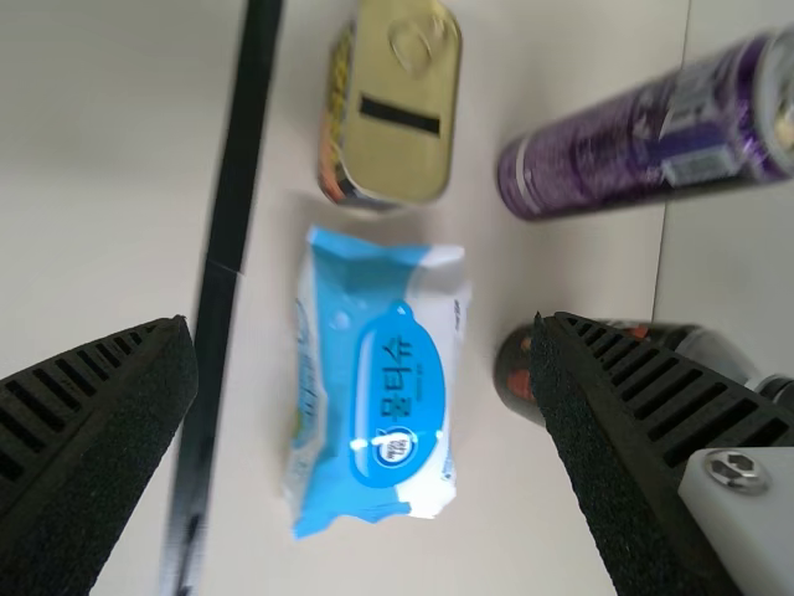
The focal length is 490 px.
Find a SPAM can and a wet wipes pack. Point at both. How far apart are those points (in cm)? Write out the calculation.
SPAM can: at (398, 107), depth ≈ 22.9 cm
Wet wipes pack: at (377, 385), depth ≈ 21.5 cm
Offset in the image plane ≈ 12.8 cm
Depth offset = 22.9 − 21.5 = 1.4 cm
Straight-line distance = √(offset in the image plane² + depth offset²) = √(12.8² + 1.4²) = 12.9 cm
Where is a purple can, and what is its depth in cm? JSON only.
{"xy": [644, 132], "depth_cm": 20.9}
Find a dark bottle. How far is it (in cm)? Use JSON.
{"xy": [516, 373], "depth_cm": 28.4}
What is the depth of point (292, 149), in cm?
25.5
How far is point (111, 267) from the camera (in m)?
0.222
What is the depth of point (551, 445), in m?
0.332
